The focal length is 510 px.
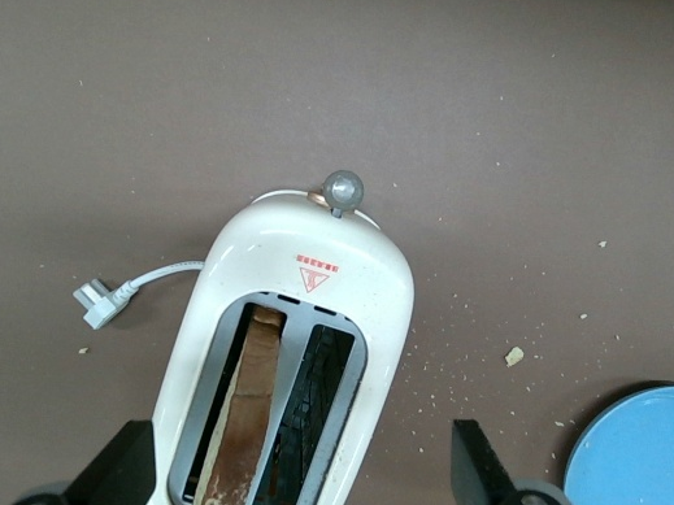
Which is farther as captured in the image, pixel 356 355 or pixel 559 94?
pixel 559 94

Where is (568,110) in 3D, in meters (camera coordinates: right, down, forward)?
(0.203, -0.125, 0.437)

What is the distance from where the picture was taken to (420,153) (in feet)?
1.43

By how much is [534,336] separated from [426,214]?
154mm

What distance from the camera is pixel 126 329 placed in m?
0.44

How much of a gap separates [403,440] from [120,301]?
0.28m

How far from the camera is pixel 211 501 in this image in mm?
215

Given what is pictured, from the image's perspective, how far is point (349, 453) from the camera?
0.976 ft

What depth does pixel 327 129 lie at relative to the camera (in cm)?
42.8

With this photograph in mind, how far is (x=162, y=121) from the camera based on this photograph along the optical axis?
0.42 metres

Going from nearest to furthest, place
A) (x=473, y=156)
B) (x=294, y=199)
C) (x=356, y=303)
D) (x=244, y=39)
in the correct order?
1. (x=356, y=303)
2. (x=294, y=199)
3. (x=244, y=39)
4. (x=473, y=156)

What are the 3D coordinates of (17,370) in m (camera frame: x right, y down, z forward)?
(-0.282, 0.104, 0.442)

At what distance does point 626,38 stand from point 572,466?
39.1cm

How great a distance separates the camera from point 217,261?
27.9cm

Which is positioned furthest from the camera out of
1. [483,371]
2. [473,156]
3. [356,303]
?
[483,371]

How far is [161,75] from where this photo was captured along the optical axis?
0.41 metres

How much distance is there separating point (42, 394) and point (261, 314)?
0.929 feet

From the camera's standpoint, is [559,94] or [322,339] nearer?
[322,339]

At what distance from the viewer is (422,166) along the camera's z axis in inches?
17.21

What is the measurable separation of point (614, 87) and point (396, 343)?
0.32m

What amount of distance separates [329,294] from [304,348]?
36 millimetres

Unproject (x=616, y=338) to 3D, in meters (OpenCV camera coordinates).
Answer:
(0.262, 0.080, 0.471)

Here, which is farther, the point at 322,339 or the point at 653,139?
the point at 653,139
